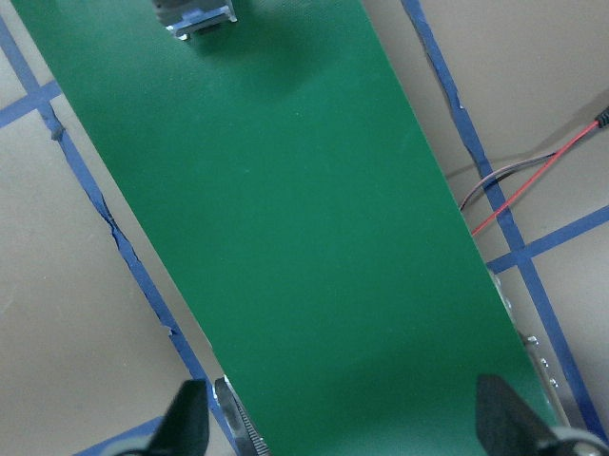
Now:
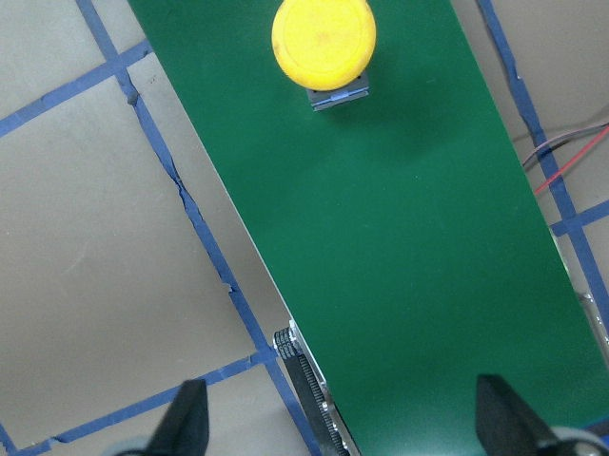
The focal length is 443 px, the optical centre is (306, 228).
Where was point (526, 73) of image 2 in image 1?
[469, 103]
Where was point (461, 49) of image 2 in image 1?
[390, 88]
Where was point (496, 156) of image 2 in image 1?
[431, 198]
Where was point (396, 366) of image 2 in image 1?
[337, 419]
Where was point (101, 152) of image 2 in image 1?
[26, 191]
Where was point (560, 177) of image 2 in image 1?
[508, 208]
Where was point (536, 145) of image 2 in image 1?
[481, 177]
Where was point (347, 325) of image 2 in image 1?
[284, 378]
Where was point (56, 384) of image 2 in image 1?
out of view
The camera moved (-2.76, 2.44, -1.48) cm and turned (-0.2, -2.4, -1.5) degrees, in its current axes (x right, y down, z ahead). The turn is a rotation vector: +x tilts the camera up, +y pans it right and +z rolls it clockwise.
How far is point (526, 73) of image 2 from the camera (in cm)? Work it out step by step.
Same point in image 1: (469, 103)
Lens distortion: small
Without the rotation = (469, 103) rotated by (0.2, 2.4, 1.5) degrees = (494, 104)
Disparity in x = 494 − 526 = -32 px
Pixels from centre = 494 − 306 = 188 px
Depth = (focal length × move right − pixels from centre × move ahead) ÷ disparity = (443 × (-2.76) − 188 × (-1.48)) ÷ (-32) = (-1222.68 − (-278.24)) ÷ (-32) = -944.44 ÷ (-32) = 29.5 cm
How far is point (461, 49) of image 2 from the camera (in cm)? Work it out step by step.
Same point in image 1: (390, 88)
Lens distortion: small
Without the rotation = (390, 88) rotated by (0.2, 2.4, 1.5) degrees = (413, 88)
Disparity in x = 413 − 461 = -48 px
Pixels from centre = 413 − 306 = 107 px
Depth = (focal length × move right − pixels from centre × move ahead) ÷ disparity = (443 × (-2.76) − 107 × (-1.48)) ÷ (-48) = (-1222.68 − (-158.36)) ÷ (-48) = -1064.32 ÷ (-48) = 22.2 cm
